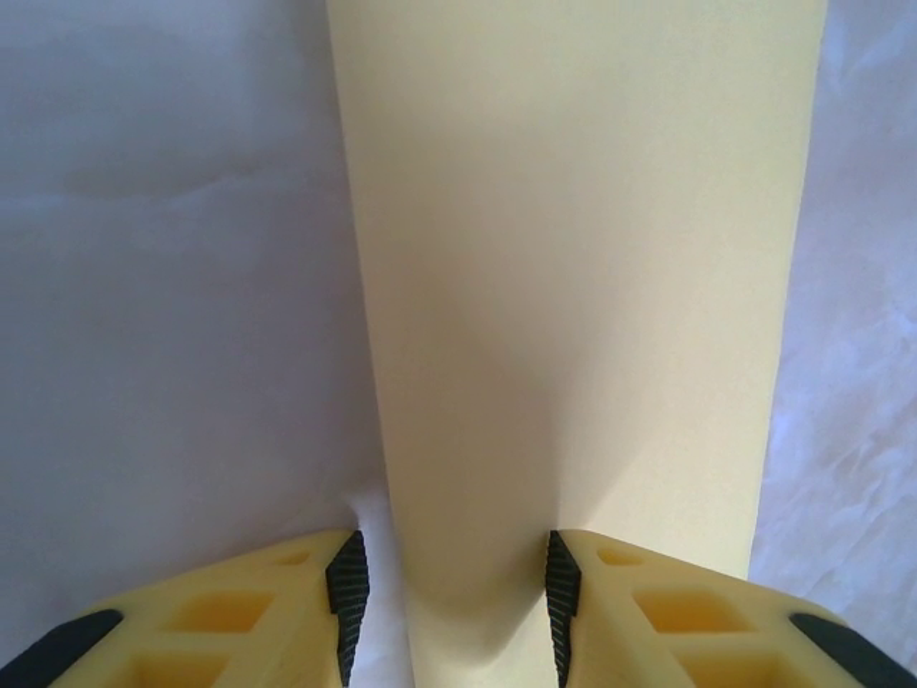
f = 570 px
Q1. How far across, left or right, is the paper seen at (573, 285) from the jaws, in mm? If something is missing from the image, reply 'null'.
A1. Around 20 mm right.

